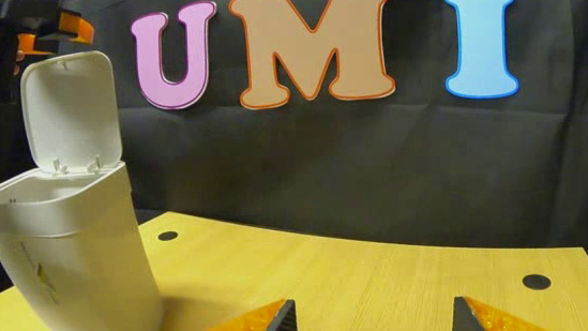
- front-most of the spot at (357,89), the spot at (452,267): spot at (452,267)
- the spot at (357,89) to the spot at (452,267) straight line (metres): 0.45
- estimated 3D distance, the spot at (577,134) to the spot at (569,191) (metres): 0.15
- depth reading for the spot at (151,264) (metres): 0.70
